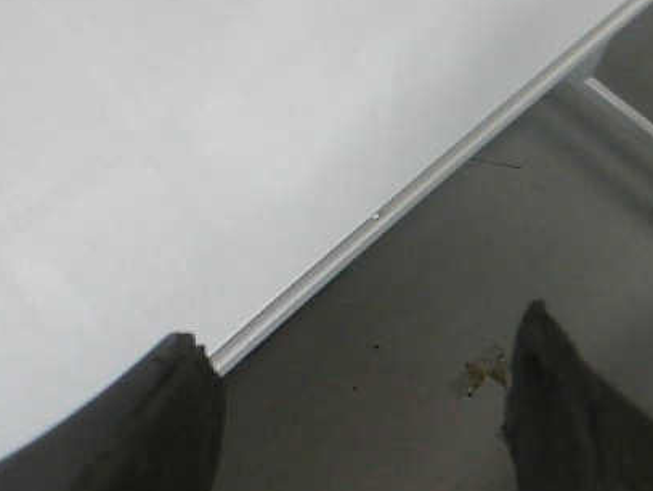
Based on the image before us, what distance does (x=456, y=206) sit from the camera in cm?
124.2

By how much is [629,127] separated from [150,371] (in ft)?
4.119

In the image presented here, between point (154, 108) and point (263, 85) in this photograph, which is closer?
point (154, 108)

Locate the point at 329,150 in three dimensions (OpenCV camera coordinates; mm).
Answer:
(2, -56, 457)

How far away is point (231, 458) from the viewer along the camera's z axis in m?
1.094

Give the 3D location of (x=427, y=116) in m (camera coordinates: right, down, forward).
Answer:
(0.064, -0.082, 0.494)

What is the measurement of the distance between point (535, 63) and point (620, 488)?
1.618 ft

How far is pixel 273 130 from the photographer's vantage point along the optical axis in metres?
0.427

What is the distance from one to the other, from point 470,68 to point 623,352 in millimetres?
787

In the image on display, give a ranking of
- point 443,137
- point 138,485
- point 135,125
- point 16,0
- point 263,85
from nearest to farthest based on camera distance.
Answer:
point 138,485 → point 16,0 → point 135,125 → point 263,85 → point 443,137

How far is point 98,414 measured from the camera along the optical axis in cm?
9.9

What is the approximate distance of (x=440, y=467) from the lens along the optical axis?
1087 mm

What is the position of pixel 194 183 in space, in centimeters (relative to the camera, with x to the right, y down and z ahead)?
(-6.8, -3.2, 41.0)

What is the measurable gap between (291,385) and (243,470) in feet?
0.425

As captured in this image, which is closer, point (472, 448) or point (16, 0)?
point (16, 0)

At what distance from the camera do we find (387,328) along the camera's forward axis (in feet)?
3.819

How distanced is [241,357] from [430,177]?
0.552 feet

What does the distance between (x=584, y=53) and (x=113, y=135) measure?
35.2cm

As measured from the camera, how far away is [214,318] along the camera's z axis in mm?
453

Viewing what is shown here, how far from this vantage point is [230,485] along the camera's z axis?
1080 mm

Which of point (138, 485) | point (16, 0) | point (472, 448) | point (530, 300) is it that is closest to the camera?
point (138, 485)

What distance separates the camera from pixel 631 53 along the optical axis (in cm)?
135.6

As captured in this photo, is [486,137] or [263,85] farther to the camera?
[486,137]
